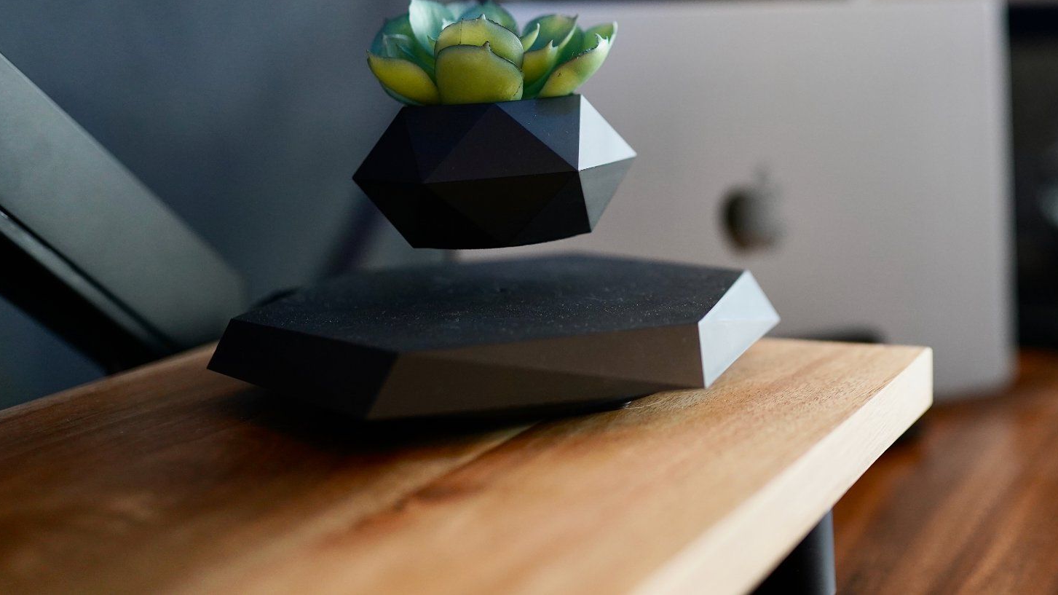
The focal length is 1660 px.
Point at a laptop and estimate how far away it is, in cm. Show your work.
Position in the image: (822, 158)
Edges: (516, 9), (1010, 258)
Apparent size = sqrt((1010 - 516)^2 + (258 - 9)^2) = 553 px
Actual size: about 28.8 cm
Distance = focal length * actual size / apparent size = 1660 * 28.8 / 553 = 86.5 cm
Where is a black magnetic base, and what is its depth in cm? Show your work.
Position in the image: (497, 334)
Edges: (209, 360), (772, 317)
Apparent size = sqrt((772 - 209)^2 + (360 - 317)^2) = 565 px
Actual size: about 17.4 cm
Distance = focal length * actual size / apparent size = 1660 * 17.4 / 565 = 51.1 cm
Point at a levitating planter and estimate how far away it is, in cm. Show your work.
Position in the image: (493, 194)
Edges: (362, 417), (615, 28)
Apparent size = sqrt((615 - 362)^2 + (417 - 28)^2) = 464 px
Actual size: about 14.9 cm
Distance = focal length * actual size / apparent size = 1660 * 14.9 / 464 = 53.3 cm
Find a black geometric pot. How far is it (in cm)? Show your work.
Position in the image: (494, 171)
Edges: (357, 183), (631, 159)
Apparent size = sqrt((631 - 357)^2 + (183 - 159)^2) = 275 px
Actual size: about 8.8 cm
Distance = focal length * actual size / apparent size = 1660 * 8.8 / 275 = 53.1 cm
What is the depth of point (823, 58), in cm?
85.7
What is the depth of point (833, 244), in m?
0.867
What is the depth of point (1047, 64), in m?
1.287
